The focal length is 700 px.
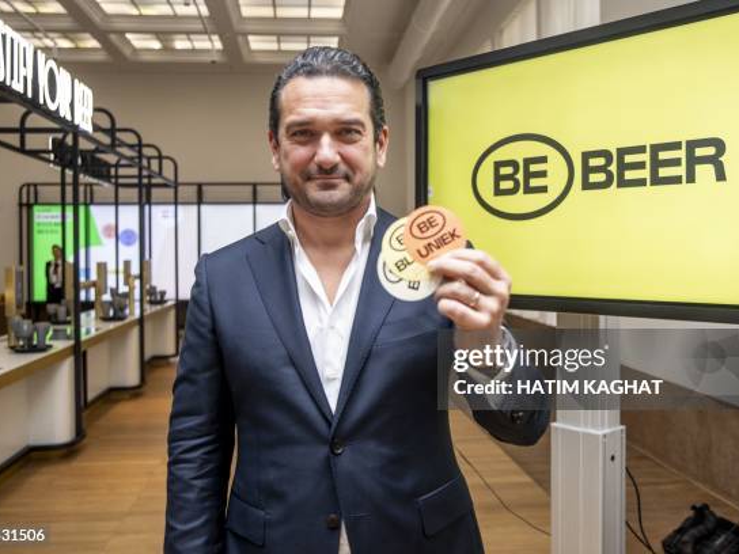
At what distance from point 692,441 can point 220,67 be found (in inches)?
356

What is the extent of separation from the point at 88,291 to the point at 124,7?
442cm

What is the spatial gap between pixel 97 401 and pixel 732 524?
5238 mm

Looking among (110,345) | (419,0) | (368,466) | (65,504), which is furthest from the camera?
(419,0)

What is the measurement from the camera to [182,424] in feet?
4.30

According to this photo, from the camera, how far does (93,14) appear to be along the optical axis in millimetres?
8335

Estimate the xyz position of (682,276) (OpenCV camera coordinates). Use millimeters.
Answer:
(720, -2, 1619)

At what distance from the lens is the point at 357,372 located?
3.94 ft

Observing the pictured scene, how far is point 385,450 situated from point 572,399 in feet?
3.29

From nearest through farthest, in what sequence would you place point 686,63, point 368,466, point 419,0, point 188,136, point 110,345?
point 368,466, point 686,63, point 110,345, point 419,0, point 188,136

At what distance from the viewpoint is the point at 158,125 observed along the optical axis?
36.4 feet

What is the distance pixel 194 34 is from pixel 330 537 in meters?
9.17

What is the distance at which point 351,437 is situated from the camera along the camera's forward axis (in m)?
1.21

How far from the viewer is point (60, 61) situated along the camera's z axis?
10595 mm

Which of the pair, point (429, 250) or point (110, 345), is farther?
point (110, 345)

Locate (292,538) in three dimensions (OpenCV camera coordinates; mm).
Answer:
(-134, 455, 1218)

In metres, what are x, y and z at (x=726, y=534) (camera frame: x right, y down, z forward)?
(1.22, 0.88, 2.41)

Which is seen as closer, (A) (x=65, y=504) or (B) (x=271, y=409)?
(B) (x=271, y=409)

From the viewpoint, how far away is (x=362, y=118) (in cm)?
122

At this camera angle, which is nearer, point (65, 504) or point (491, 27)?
point (65, 504)

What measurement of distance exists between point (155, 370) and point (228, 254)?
6976mm

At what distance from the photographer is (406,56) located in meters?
9.15

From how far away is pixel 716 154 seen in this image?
1517 mm
